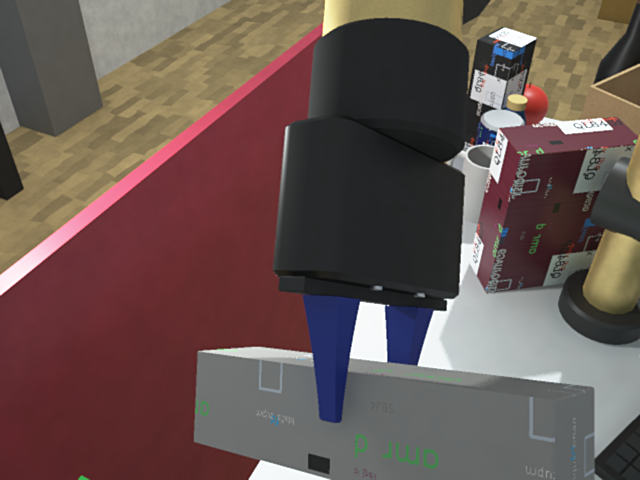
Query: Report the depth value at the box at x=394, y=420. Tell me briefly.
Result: The distance from the camera to the box at x=394, y=420 is 24.7 centimeters.
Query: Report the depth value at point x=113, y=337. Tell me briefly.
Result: The distance from the camera to point x=113, y=337 is 76.1 centimeters.
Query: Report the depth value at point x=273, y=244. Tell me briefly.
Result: The distance from the camera to point x=273, y=244 is 110.8 centimeters.
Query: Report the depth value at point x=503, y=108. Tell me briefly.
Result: The distance from the camera to point x=503, y=108 is 106.4 centimeters.
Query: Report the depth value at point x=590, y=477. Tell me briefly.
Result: The distance from the camera to point x=590, y=477 is 23.5 centimeters.
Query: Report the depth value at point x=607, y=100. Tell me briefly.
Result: The distance from the camera to point x=607, y=100 is 84.7 centimeters.
